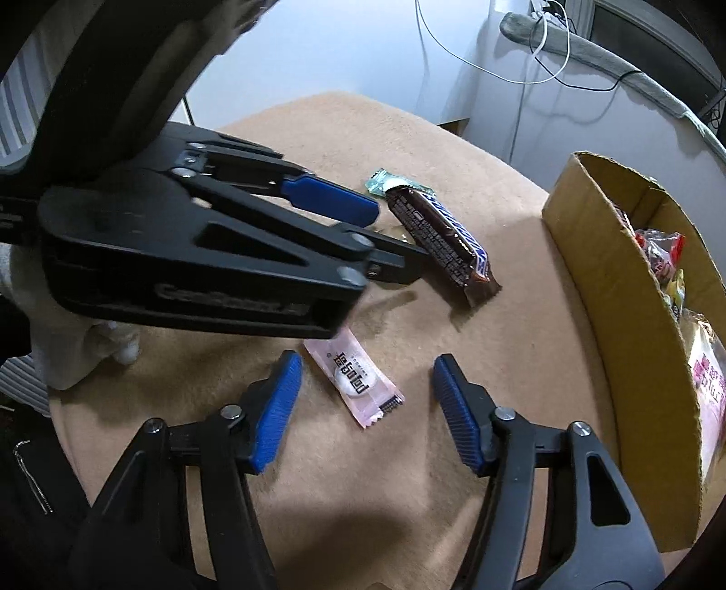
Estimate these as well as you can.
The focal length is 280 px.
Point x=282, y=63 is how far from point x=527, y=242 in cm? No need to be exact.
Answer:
36
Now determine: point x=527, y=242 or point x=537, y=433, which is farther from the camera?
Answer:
point x=527, y=242
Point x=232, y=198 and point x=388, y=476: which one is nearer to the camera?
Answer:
point x=232, y=198
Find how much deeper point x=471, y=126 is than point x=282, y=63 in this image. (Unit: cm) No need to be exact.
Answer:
34
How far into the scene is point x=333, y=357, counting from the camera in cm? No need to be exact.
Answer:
12
